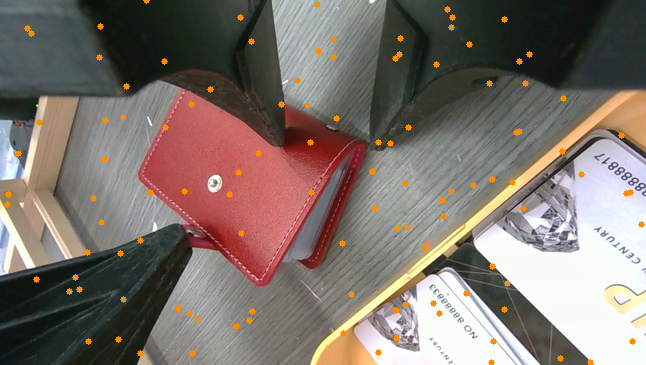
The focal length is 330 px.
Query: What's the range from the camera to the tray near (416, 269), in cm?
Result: 10.5 cm
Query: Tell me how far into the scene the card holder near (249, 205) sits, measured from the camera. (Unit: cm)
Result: 15.4 cm
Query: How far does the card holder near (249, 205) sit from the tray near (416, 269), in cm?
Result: 8.3 cm
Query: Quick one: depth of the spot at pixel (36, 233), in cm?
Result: 29.5 cm
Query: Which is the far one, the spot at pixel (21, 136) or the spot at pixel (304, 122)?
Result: the spot at pixel (21, 136)
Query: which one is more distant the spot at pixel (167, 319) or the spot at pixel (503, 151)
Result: the spot at pixel (167, 319)
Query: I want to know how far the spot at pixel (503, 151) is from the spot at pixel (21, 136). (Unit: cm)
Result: 44.9 cm
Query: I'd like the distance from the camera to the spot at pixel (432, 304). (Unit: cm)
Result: 13.2 cm
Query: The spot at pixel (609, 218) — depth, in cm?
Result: 10.1 cm
